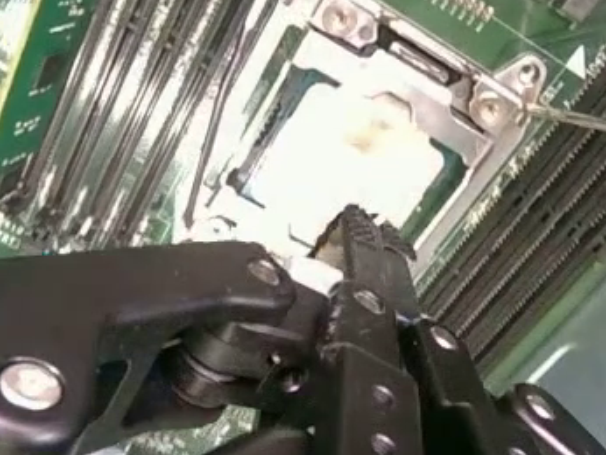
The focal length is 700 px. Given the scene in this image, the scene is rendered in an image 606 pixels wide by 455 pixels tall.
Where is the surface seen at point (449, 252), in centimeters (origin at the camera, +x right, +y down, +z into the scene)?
(4.5, 0.8, 21.2)

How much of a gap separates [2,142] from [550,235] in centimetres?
15.4

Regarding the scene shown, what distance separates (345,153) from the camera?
19.1 centimetres

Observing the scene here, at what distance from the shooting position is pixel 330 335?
0.349 feet

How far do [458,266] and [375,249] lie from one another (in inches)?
2.94

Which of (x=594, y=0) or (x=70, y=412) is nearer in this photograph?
(x=70, y=412)

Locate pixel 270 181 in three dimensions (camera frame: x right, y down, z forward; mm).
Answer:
(-9, -13, 196)

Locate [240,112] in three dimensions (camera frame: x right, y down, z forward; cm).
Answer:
(-1.7, -3.1, 19.2)

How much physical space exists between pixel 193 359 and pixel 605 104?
0.14 m

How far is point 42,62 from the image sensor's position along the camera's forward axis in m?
0.17

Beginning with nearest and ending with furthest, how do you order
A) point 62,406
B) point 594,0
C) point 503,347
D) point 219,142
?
point 62,406 → point 594,0 → point 219,142 → point 503,347

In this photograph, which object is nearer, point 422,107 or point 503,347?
point 422,107

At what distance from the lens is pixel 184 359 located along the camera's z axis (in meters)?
0.11

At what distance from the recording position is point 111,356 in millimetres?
87

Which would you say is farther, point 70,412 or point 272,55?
point 272,55

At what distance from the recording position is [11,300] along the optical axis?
0.08 m

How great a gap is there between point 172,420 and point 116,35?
0.378 feet

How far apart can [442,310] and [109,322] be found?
0.15 m

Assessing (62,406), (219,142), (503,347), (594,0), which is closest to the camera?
(62,406)

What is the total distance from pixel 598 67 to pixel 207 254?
0.13m

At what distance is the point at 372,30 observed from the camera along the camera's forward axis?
7.11 inches

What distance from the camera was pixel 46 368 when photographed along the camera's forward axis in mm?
71

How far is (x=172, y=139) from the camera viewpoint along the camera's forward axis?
0.645 ft
